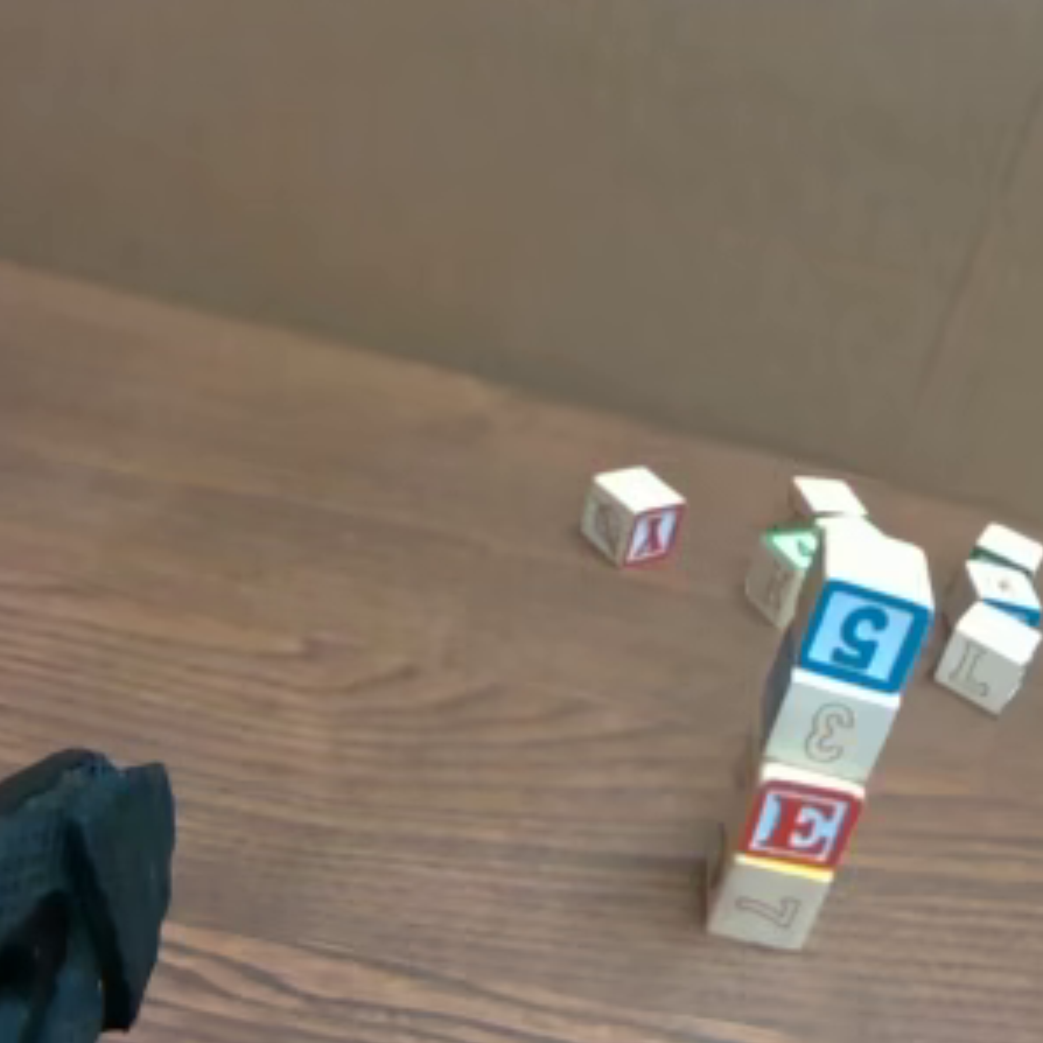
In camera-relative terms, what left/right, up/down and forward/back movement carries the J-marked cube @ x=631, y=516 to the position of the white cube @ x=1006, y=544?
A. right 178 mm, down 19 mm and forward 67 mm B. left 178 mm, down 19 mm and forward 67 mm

A

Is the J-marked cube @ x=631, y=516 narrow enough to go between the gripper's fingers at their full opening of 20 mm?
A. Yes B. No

B

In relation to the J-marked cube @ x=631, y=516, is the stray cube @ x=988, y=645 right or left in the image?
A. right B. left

A

